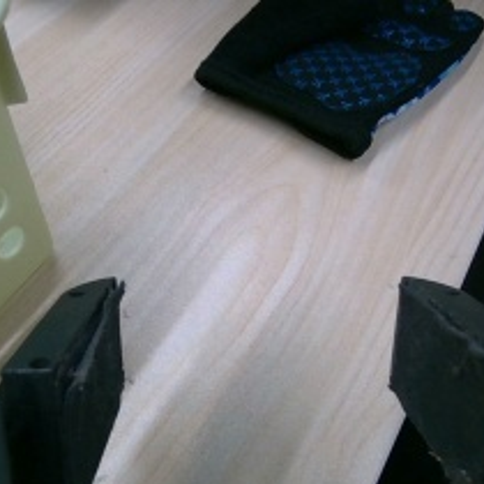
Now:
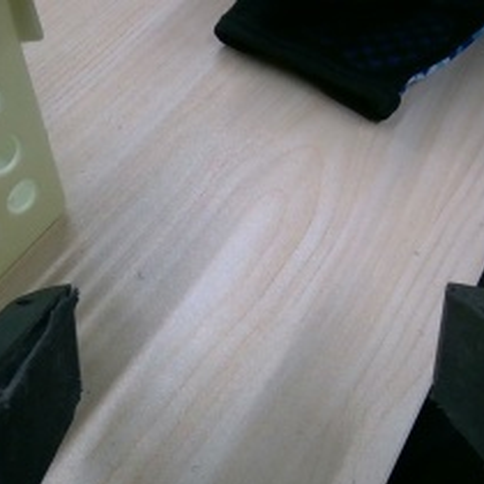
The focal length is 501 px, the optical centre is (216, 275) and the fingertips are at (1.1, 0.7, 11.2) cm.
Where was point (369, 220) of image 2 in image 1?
[345, 254]
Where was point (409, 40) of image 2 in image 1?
[378, 82]
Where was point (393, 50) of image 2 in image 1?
[363, 92]
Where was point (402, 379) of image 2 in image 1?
[377, 409]
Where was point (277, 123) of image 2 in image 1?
[256, 162]
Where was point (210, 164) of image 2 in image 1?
[192, 204]
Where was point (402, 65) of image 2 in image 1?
[372, 106]
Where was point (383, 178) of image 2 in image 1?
[357, 214]
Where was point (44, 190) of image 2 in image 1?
[32, 235]
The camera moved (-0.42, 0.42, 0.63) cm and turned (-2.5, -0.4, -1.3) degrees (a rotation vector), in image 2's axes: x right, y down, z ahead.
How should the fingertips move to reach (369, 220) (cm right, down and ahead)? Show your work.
Same point in image 1: (345, 254)
Lens distortion: small
Without the rotation = (345, 254) rotated by (2.5, 0.4, 1.3) degrees = (350, 235)
Parallax in x = 350 - 369 = -19 px
Pixels from centre = 350 - 216 = 134 px
Depth = (focal length · move right - pixels from centre · move ahead) / parallax = (501 · (-0.42) - 134 · 0.63) / (-19) = (-210.42 - 84.42) / (-19) = -294.84 / (-19) = 15.5 cm
Right of the camera = (x - centre x) · depth / focal length = (369 - 216) · 15.5 / 501 = 4.7 cm
Down from the camera = (y - centre y) · depth / focal length = (220 - 275) · 15.5 / 501 = -1.7 cm
Offset = (right, down, depth) - fingertips = (4.7, -1.7, 15.5) - (1.1, 0.7, 11.2) = (3.6, -2.4, 4.3) cm
Between the fingers? no
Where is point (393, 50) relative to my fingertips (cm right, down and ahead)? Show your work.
Same point in image 1: (363, 92)
Lens distortion: small
Without the rotation = (363, 92) rotated by (2.5, 0.4, 1.3) degrees = (374, 70)
Parallax in y = 70 - 50 = 20 px
Pixels from centre = 70 - 275 = -205 px
Depth = (focal length · move down - pixels from centre · move ahead) / parallax = (501 · 0.42 - (-205) · 0.63) / 20 = (210.42 - (-129.15)) / 20 = 339.57 / 20 = 17.0 cm
Right of the camera = (x - centre x) · depth / focal length = (393 - 216) · 17.0 / 501 = 6.0 cm
Down from the camera = (y - centre y) · depth / focal length = (50 - 275) · 17.0 / 501 = -7.6 cm
Offset = (right, down, depth) - fingertips = (6.0, -7.6, 17.0) - (1.1, 0.7, 11.2) = (4.9, -8.3, 5.8) cm
Between the fingers? no
